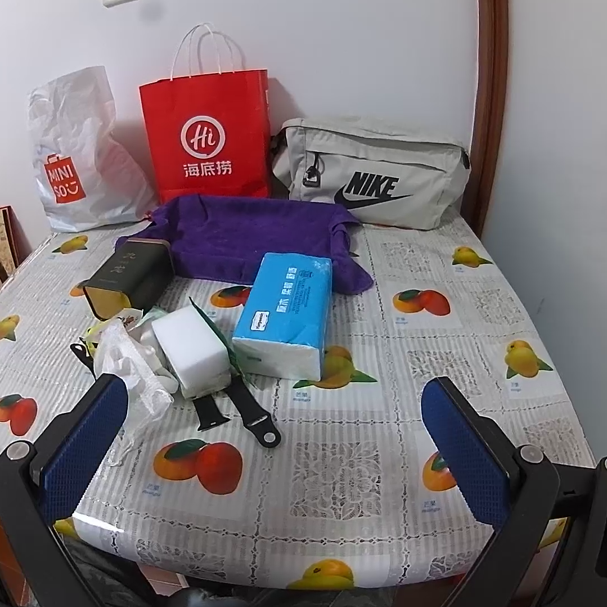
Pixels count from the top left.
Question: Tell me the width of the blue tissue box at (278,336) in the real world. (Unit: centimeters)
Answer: Approximately 8.8 cm.

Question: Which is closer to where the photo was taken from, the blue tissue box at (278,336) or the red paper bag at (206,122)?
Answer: The blue tissue box, by the look of it.

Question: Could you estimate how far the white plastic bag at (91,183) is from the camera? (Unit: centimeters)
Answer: Roughly 56.7 cm from the viewpoint.

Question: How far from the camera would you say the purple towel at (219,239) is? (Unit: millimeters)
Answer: I'd estimate 589 mm.

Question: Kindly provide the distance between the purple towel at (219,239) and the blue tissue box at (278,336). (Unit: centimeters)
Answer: 30.1 cm

